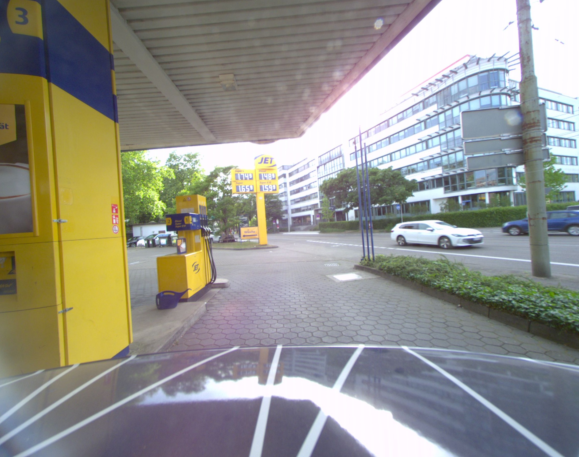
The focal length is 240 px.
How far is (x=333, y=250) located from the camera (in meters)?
17.0

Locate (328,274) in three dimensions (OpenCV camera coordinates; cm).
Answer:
(133, 160, 858)

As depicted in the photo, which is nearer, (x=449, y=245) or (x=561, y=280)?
(x=561, y=280)

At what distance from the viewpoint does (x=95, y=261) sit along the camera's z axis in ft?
7.65

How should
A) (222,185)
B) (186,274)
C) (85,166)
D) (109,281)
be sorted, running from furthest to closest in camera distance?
(222,185) > (186,274) > (109,281) > (85,166)

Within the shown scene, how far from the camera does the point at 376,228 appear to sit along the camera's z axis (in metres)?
38.1

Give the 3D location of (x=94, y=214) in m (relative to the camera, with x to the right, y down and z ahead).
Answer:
(-1.96, -0.14, 2.34)

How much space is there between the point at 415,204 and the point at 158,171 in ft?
143

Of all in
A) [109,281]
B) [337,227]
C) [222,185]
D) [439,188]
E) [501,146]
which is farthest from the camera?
[337,227]

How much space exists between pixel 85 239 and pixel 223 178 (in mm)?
26687

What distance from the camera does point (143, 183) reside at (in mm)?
36267

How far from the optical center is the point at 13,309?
5.56 ft

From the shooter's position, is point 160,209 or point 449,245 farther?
point 160,209

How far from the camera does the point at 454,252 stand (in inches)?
488

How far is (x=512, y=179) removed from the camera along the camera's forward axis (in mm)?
31958

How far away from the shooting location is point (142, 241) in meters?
28.0

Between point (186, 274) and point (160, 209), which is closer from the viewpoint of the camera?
point (186, 274)

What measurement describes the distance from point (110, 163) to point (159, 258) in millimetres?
15871

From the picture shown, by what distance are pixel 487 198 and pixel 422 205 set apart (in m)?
13.0

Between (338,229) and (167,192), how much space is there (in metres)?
46.9

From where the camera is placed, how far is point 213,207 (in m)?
25.6

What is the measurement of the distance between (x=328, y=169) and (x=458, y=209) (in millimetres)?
33712

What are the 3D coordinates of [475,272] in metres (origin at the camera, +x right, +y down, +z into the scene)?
(5.85, 1.39, 7.97)
